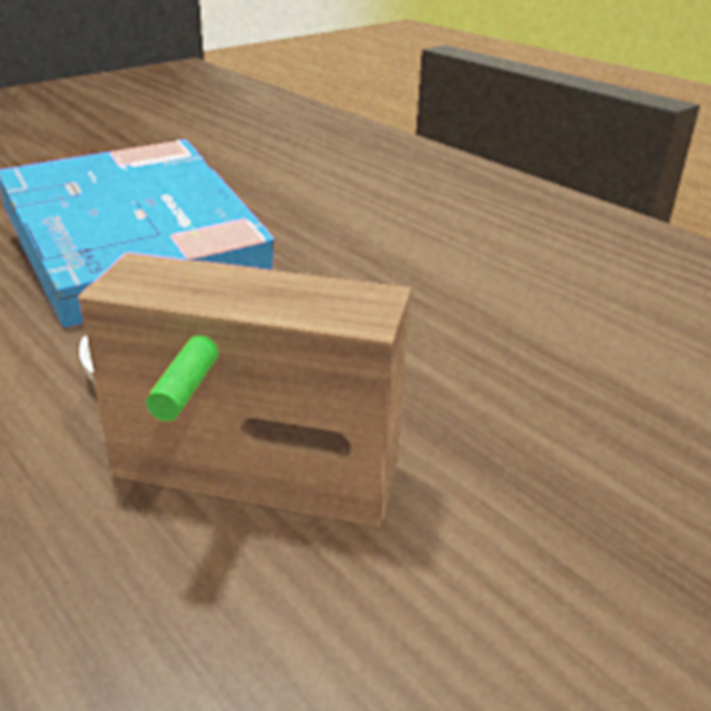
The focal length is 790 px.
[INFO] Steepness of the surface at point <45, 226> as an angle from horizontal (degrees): 9 degrees
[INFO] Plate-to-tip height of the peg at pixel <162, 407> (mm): 32mm
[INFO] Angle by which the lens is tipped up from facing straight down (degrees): 57 degrees
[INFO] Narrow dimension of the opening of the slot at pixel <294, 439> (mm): 13mm
